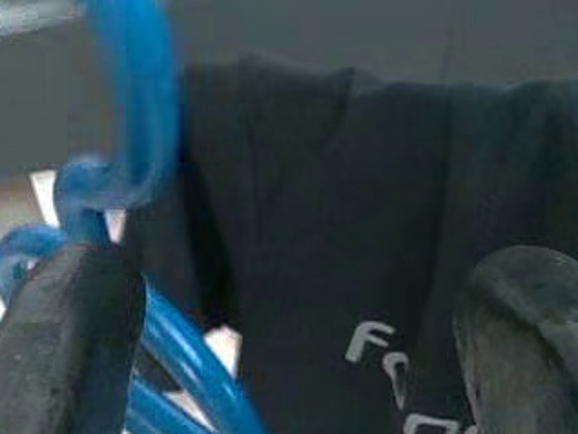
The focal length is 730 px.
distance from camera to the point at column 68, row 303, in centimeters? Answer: 7.5 centimeters or so.
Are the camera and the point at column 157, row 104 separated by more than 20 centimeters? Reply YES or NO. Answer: NO
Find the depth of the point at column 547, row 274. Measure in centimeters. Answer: I'd say 8.5 centimeters.
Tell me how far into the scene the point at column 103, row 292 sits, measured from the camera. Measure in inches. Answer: Roughly 3.2 inches.
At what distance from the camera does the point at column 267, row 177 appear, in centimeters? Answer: The depth is 25.6 centimeters.
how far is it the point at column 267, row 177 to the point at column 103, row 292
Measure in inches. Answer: That's roughly 7.0 inches.
